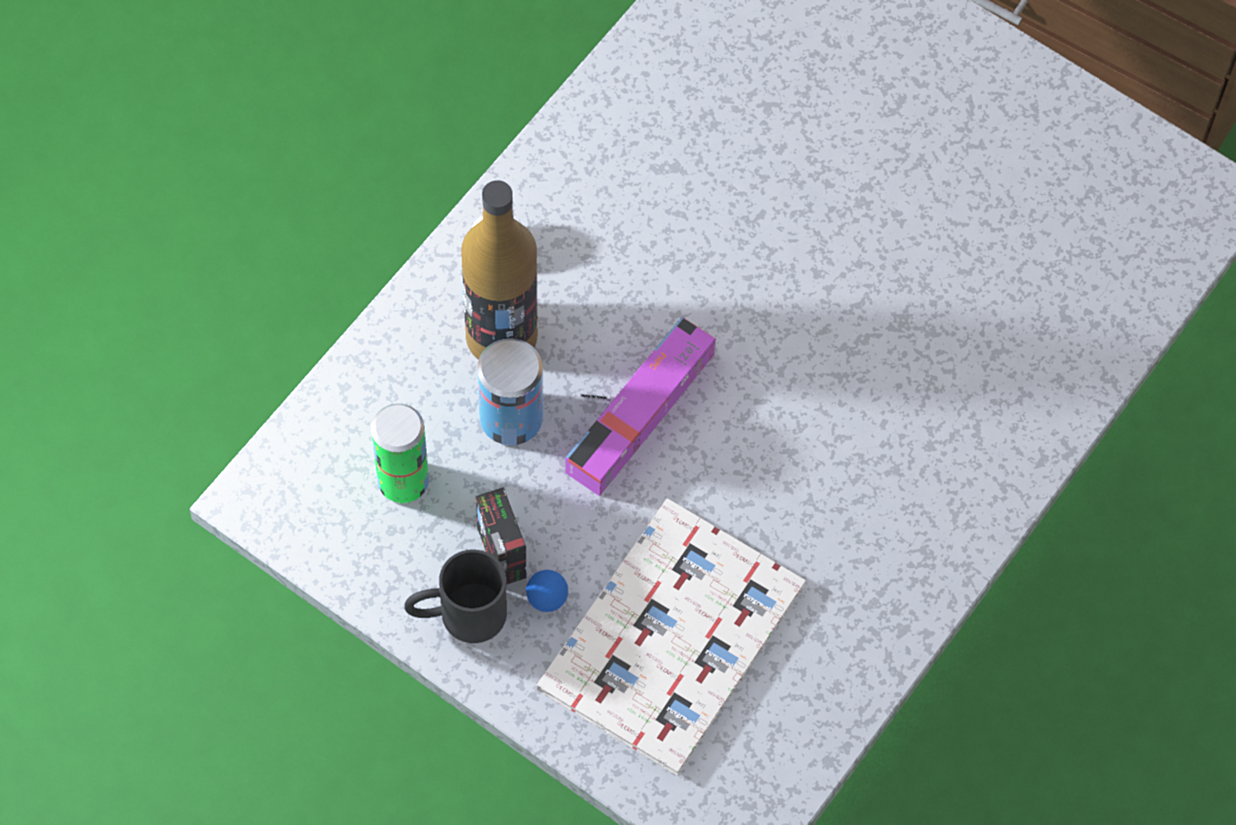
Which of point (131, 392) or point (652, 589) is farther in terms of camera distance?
point (131, 392)

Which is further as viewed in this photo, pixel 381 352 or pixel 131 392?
pixel 131 392

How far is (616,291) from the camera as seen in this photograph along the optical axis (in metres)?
3.384

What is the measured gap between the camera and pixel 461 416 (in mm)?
3317

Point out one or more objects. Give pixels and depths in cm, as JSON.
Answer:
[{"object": "box", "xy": [501, 533], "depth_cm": 316.9}]

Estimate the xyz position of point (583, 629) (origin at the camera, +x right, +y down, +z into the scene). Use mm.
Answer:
(-34, 217, 3203)

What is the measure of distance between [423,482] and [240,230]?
3.152 ft

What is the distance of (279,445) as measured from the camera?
10.821ft

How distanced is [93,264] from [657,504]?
3.662 ft

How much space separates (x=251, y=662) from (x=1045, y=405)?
107.7cm

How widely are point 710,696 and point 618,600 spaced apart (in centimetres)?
13.7

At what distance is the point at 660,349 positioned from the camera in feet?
10.862

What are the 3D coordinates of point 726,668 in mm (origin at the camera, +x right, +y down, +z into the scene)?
(108, 255, 3188)

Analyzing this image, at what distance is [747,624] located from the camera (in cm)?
320.8

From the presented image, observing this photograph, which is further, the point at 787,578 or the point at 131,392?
the point at 131,392

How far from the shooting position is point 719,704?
124.83 inches

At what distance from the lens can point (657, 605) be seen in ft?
10.549

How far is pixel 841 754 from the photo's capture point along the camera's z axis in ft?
10.382
